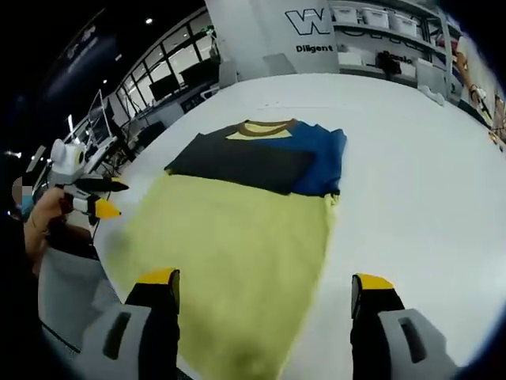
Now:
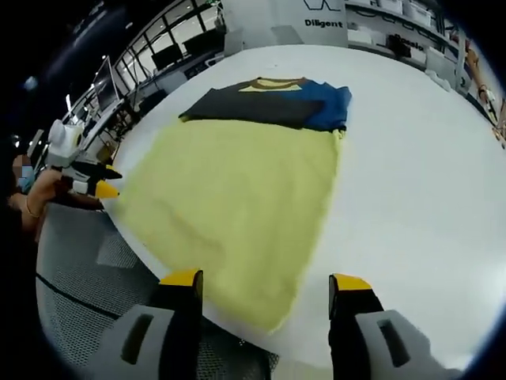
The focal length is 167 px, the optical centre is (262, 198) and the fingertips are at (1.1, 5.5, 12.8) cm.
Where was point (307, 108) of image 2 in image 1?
[297, 165]
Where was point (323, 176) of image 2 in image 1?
[311, 262]
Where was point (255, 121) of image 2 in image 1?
[240, 183]
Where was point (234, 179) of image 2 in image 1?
[215, 259]
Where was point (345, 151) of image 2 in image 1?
[338, 221]
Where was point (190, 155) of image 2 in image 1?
[173, 222]
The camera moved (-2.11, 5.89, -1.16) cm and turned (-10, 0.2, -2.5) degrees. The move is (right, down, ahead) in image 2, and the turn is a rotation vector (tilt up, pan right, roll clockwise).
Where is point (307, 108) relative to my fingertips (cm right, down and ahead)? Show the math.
Same point in image 1: (297, 165)
Lens distortion: too large to triangulate
Depth: about 23.9 cm
Right of the camera: about 7.5 cm
Down from the camera: about -14.9 cm
From the fingertips = (right, down, depth) - fingertips = (7.5, -14.9, 23.9) - (1.1, 5.5, 12.8) = (6.4, -20.4, 11.1) cm
Is that point where the fingertips would close? no
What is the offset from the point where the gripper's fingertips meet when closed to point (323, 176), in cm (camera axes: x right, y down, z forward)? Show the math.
Same point in image 1: (311, 262)
Lens distortion: too large to triangulate
Depth: about 17.3 cm
Right of the camera: about 6.7 cm
Down from the camera: about -2.4 cm
From the fingertips = (right, down, depth) - fingertips = (6.7, -2.4, 17.3) - (1.1, 5.5, 12.8) = (5.6, -7.9, 4.5) cm
Is that point where the fingertips would close? no
